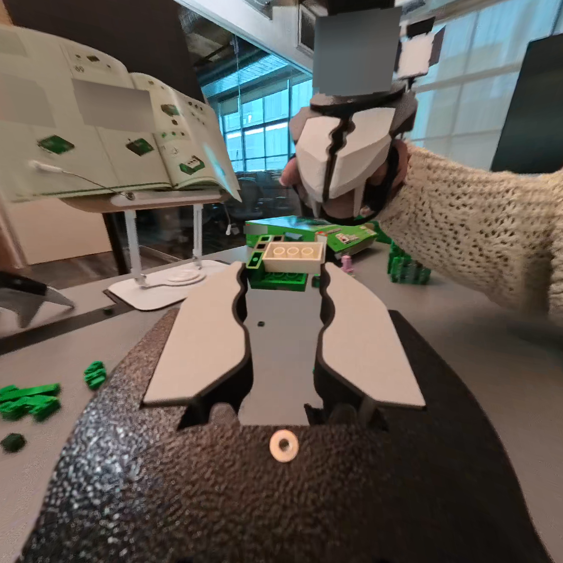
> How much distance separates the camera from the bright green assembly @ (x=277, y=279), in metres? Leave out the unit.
0.134
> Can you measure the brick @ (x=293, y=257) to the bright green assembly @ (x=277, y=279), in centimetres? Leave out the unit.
1.5
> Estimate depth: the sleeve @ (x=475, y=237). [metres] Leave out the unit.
0.245
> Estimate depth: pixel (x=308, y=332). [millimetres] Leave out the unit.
308
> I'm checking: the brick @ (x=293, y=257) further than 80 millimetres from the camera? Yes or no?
Yes
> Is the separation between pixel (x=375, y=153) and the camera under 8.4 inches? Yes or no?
Yes
